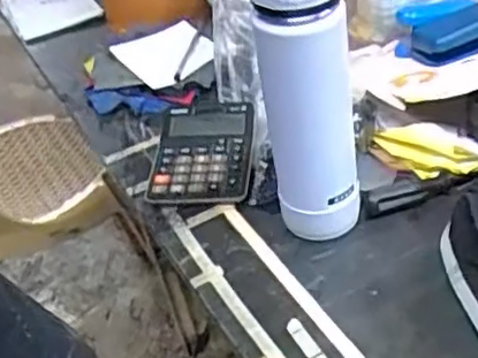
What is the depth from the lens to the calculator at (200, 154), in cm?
75.4
